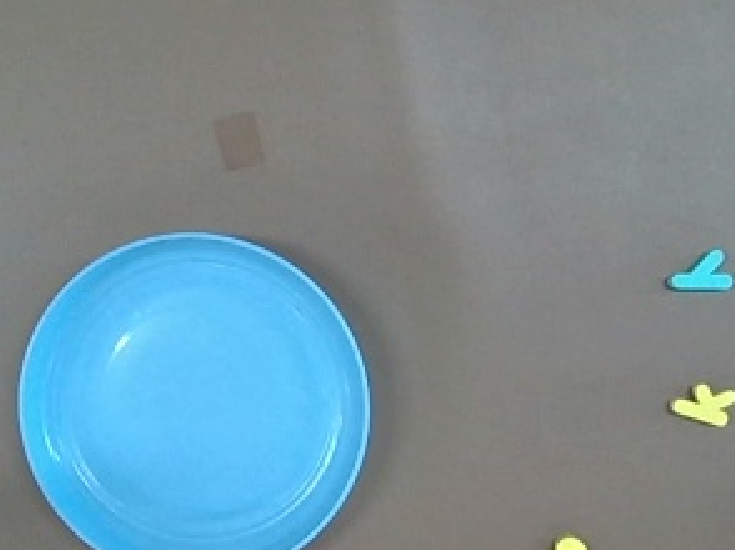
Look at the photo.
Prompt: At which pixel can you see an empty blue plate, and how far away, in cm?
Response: (196, 408), 56 centimeters

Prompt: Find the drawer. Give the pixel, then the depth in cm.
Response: Drawer not found.

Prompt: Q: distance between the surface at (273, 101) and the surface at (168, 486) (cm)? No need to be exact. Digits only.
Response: 23

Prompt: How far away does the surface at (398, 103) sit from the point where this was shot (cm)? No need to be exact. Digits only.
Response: 56

